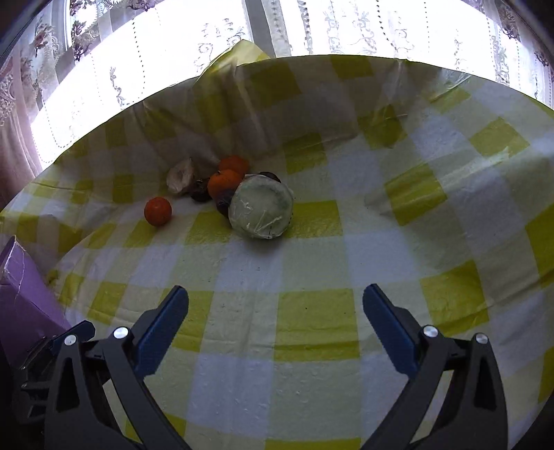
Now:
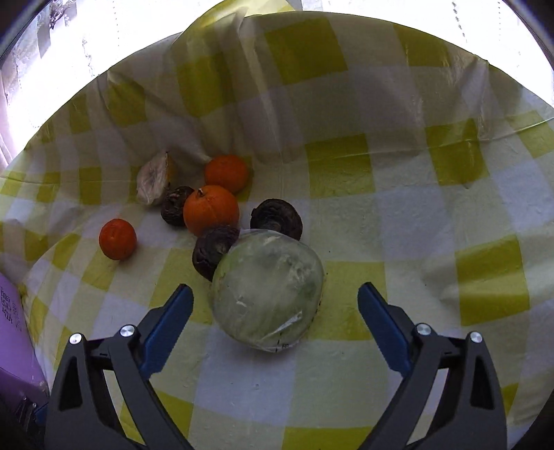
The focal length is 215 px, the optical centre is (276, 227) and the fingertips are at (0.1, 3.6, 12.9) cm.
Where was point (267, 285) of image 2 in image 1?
[260, 200]
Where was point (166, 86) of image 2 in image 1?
[190, 112]
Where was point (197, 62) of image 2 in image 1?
[210, 97]
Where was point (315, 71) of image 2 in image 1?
[282, 97]
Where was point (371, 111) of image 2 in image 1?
[319, 116]
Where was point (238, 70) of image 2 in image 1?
[236, 101]
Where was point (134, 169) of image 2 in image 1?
[162, 172]
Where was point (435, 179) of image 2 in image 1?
[368, 147]
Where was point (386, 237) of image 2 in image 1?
[337, 186]
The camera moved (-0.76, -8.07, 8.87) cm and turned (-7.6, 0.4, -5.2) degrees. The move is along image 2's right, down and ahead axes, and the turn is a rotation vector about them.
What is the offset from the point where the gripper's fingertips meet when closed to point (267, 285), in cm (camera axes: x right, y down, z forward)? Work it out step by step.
Match in image 1: (260, 200)
Lens distortion: small
With the camera's turn undone = (260, 200) rotated by (7.6, -0.4, 5.2) degrees = (262, 169)
Shift in y = 169 - 285 = -116 px
Pixels from centre = 169 - 227 = -58 px
Depth = (focal length · move down - pixels from centre · move ahead) / shift = (215 · (-8.07) - (-58) · 8.87) / (-116) = (-1735.05 - (-514.46)) / (-116) = -1220.59 / (-116) = 10.5 cm
Right of the camera = (x - centre x) · depth / focal length = (267 - 276) · 10.5 / 215 = -0.4 cm
Down from the camera = (y - centre y) · depth / focal length = (285 - 227) · 10.5 / 215 = 2.8 cm
From the fingertips = (right, down, depth) - fingertips = (-0.4, 2.8, 10.5) - (0.1, 3.6, 12.9) = (-0.5, -0.8, -2.4) cm
If I closed now, would that point be between the fingertips? maybe
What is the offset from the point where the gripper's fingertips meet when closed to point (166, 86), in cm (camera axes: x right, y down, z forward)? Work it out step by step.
Match in image 1: (190, 112)
Lens distortion: too large to triangulate
Depth ≈ 15.0 cm
Right of the camera ≈ -10.4 cm
Down from the camera ≈ -13.5 cm
From the fingertips = (right, down, depth) - fingertips = (-10.4, -13.5, 15.0) - (0.1, 3.6, 12.9) = (-10.5, -17.1, 2.1) cm
If I closed now, would that point be between the fingertips? no
